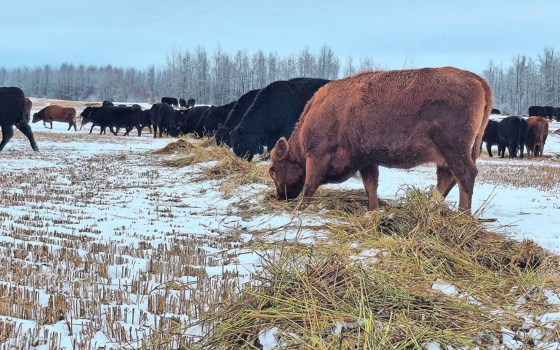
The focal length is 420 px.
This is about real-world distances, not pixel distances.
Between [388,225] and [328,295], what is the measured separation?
6.74 ft

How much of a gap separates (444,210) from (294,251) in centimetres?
192

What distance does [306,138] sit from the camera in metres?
5.72

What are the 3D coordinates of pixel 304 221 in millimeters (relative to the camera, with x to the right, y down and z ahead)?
(302, 564, 5086)

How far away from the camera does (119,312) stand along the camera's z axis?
2.72 meters

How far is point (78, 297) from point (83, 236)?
164 cm

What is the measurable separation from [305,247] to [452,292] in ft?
4.59

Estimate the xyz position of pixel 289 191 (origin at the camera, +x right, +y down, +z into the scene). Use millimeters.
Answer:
(148, 247, 6270)

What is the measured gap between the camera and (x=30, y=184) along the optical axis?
25.4 ft

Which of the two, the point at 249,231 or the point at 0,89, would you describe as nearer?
the point at 249,231

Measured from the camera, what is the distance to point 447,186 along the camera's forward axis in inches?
218

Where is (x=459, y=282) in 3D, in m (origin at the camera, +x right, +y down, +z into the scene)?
(1.37, 0.82, 3.17)

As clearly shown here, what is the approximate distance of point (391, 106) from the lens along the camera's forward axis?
4.95 m

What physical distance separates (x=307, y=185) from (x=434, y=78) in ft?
6.86

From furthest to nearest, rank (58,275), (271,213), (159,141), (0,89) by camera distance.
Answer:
(159,141) → (0,89) → (271,213) → (58,275)

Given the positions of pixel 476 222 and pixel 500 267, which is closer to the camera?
pixel 500 267

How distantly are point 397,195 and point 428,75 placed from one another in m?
2.34

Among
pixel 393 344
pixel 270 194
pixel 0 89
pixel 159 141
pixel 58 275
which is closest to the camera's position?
pixel 393 344

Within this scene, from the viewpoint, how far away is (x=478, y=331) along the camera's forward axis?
245 centimetres

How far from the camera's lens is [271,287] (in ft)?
9.29

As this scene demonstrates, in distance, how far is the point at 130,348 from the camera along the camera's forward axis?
236cm

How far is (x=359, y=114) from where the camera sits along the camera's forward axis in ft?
17.0

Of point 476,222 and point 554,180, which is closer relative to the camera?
point 476,222
